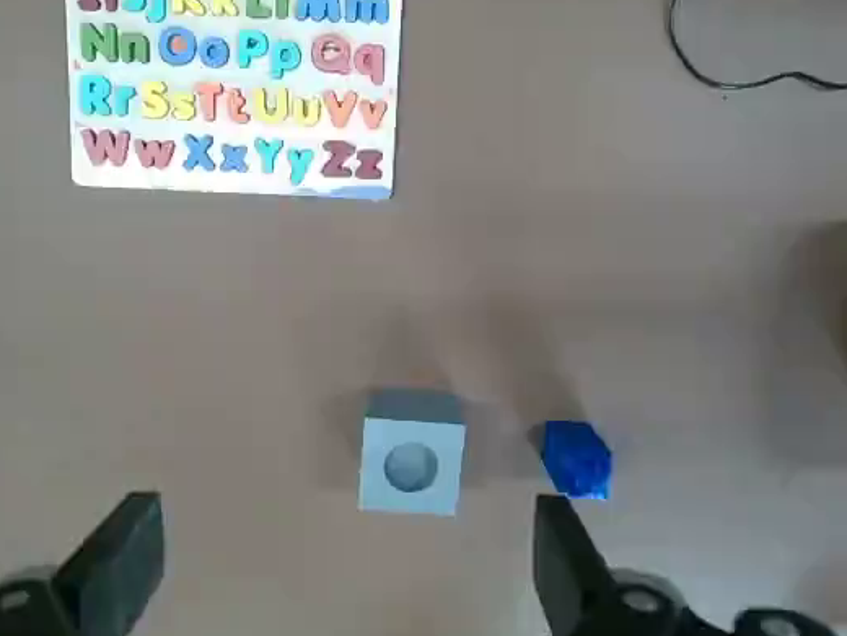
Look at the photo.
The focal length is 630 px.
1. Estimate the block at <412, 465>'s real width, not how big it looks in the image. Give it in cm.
It's about 8.8 cm across.
